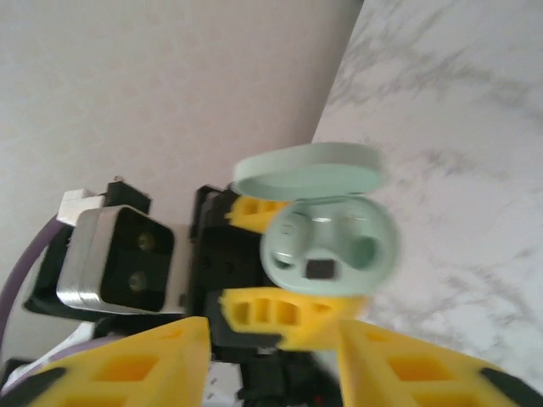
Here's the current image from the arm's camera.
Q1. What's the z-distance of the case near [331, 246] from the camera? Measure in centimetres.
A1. Looks like 13.2 cm.

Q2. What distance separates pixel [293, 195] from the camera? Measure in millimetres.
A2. Around 142 mm.

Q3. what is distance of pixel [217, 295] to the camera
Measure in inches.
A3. I'd say 6.4 in.

